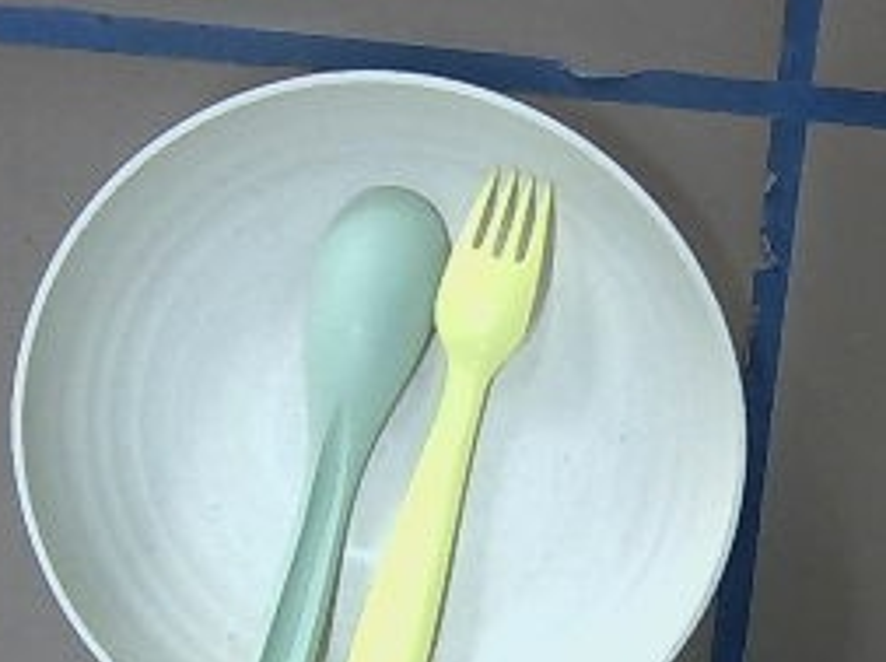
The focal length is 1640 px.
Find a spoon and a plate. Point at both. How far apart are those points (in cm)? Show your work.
Spoon: pixel (383, 257), depth ~ 43.9 cm
Plate: pixel (155, 380), depth ~ 45.1 cm
Difference in the image plane ~ 7.2 cm
Depth difference = 45.1 - 43.9 = 1.2 cm
Straight-line distance = sqrt(difference in the image plane**2 + depth difference**2) = sqrt(7.2**2 + 1.2**2) = 7.3 cm
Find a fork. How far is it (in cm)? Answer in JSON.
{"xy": [485, 306], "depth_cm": 43.9}
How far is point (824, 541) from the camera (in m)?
0.470
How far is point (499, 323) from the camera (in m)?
0.440
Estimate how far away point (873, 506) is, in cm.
46.7
